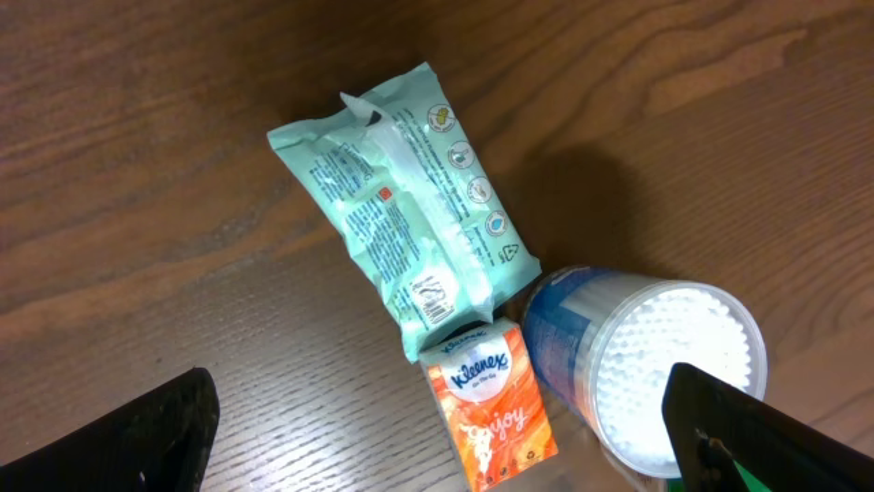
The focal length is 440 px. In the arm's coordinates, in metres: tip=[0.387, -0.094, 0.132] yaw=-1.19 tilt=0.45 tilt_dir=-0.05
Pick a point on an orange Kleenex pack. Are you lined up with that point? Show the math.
Orange Kleenex pack: pixel (478, 364)
Spot straight below the gripper: (382, 310)
Error right in the image ≈ 0.046 m
Error up in the image ≈ -0.025 m
Image right, in the arm's axes = (cos(yaw), sin(yaw)) = (cos(-1.19), sin(-1.19)) = (0.372, -0.928)
Image up, in the arm's axes = (-sin(yaw), cos(yaw)) = (0.928, 0.372)
Move = error right · image right + error up · image up = 0.046 · (0.372, -0.928) + (-0.025) · (0.928, 0.372) = (-0.006, -0.052) m
New position = tip + move = (0.387, -0.094) + (-0.006, -0.052) = (0.381, -0.146) m
Distance to move = √((-0.006)² + (-0.052)²) = 0.052 m
Lined up (within 0.02 m)? 0.052 ≥ 0.02, so no
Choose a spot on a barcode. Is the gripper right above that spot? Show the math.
Barcode: pixel (429, 293)
Spot straight below the gripper: (382, 310)
Error right in the image ≈ 0.023 m
Error up in the image ≈ 0.008 m
Image right, in the arm's axes = (cos(yaw), sin(yaw)) = (cos(-1.19), sin(-1.19)) = (0.372, -0.928)
Image up, in the arm's axes = (-sin(yaw), cos(yaw)) = (0.928, 0.372)
Move = error right · image right + error up · image up = 0.023 · (0.372, -0.928) + 0.008 · (0.928, 0.372) = (0.016, -0.018) m
New position = tip + move = (0.387, -0.094) + (0.016, -0.018) = (0.403, -0.112) m
Distance to move = √(0.016² + (-0.018)²) = 0.024 m
Lined up (within 0.02 m)? 0.024 ≥ 0.02, so no
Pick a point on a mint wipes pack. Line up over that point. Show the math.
Mint wipes pack: pixel (380, 159)
Spot straight below the gripper: (382, 310)
Error right in the image ≈ -0.003 m
Error up in the image ≈ 0.071 m
Image right, in the arm's axes = (cos(yaw), sin(yaw)) = (cos(-1.19), sin(-1.19)) = (0.372, -0.928)
Image up, in the arm's axes = (-sin(yaw), cos(yaw)) = (0.928, 0.372)
Move = error right · image right + error up · image up = -0.003 · (0.372, -0.928) + 0.071 · (0.928, 0.372) = (0.065, 0.029) m
New position = tip + move = (0.387, -0.094) + (0.065, 0.029) = (0.452, -0.065) m
Distance to move = √(0.065² + 0.029²) = 0.071 m
Lined up before the move (within 0.02 m)? 0.071 ≥ 0.02, so no
